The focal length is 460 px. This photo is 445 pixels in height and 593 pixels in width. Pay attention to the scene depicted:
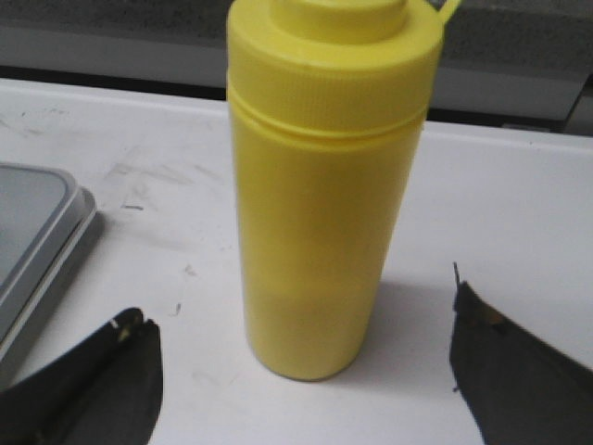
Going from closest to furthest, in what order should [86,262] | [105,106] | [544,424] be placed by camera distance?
[544,424] → [86,262] → [105,106]

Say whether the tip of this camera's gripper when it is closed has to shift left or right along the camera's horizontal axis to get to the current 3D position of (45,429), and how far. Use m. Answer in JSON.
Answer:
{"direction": "left", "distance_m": 0.040}

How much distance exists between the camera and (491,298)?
26.4 centimetres

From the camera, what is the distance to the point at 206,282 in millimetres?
264

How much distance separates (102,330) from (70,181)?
19.4 centimetres

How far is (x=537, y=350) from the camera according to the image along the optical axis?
85mm

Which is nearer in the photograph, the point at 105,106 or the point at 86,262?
the point at 86,262

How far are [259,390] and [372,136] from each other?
148 mm

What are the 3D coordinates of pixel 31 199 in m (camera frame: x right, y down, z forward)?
(-0.144, -0.007, 0.253)

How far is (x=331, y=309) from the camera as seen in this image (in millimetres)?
187

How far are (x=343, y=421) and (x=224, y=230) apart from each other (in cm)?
13.5

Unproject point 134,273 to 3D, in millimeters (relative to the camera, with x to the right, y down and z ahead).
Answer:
(-93, 36, 267)

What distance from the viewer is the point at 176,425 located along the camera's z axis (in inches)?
8.19

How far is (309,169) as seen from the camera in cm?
13.5

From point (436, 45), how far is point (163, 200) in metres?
0.228

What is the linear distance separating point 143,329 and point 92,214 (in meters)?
0.192

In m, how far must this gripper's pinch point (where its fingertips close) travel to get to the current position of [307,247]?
0.049

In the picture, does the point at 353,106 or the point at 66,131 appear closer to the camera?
the point at 353,106

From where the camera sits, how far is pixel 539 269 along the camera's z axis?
0.921 ft

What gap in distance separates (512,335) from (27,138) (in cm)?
36.6

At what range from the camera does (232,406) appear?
0.215m

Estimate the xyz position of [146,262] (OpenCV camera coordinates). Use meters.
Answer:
(-0.087, 0.030, 0.272)

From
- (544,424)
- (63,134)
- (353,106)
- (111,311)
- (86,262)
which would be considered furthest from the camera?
(63,134)

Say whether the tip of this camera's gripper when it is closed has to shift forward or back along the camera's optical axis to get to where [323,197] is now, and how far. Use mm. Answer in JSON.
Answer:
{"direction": "forward", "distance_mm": 26}

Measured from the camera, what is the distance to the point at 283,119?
127 mm

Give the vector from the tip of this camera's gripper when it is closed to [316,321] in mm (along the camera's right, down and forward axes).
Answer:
(7, 15, 78)

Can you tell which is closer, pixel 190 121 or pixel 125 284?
pixel 125 284
